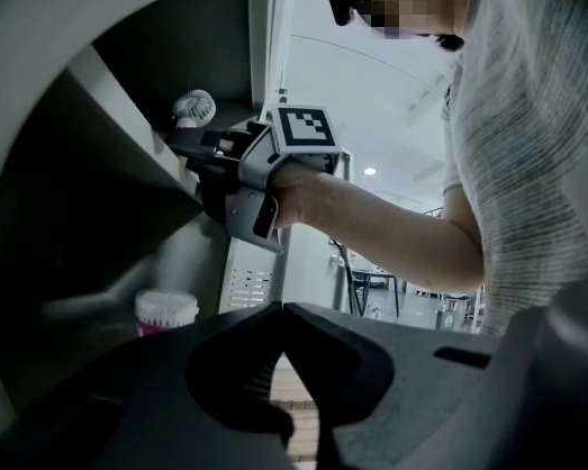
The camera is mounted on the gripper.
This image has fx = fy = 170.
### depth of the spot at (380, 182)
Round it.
I'd say 117 in.

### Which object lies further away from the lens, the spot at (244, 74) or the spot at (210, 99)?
My answer is the spot at (244, 74).

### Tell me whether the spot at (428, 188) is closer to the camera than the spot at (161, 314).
no

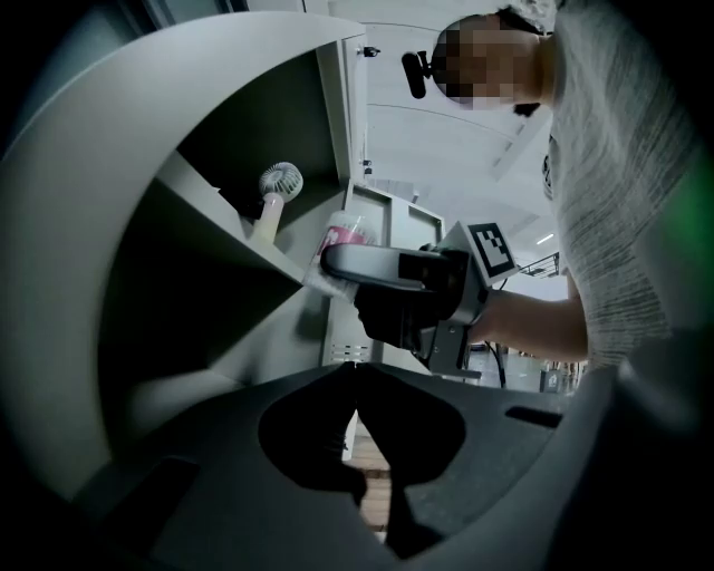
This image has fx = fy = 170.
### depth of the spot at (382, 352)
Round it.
I'd say 11 in.

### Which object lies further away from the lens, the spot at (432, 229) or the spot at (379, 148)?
My answer is the spot at (379, 148).

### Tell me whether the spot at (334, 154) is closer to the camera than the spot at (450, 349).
no

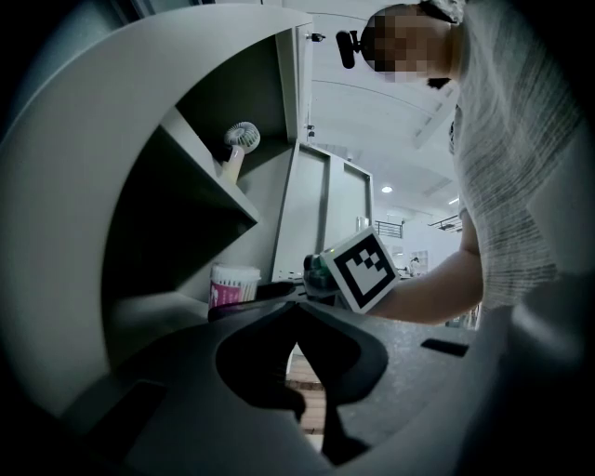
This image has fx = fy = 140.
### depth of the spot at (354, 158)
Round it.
I'd say 75 in.

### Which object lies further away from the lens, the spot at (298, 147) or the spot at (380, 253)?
My answer is the spot at (298, 147).

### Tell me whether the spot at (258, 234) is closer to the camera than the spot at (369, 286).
no

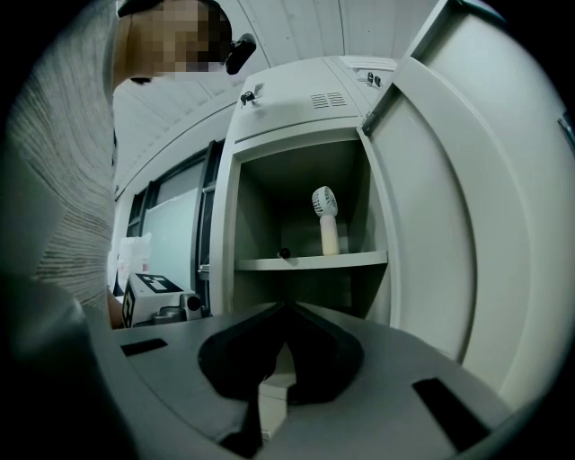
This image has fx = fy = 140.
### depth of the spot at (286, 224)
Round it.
I'd say 23 in.

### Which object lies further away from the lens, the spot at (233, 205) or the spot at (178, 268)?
My answer is the spot at (178, 268).

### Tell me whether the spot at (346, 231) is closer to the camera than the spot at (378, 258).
no

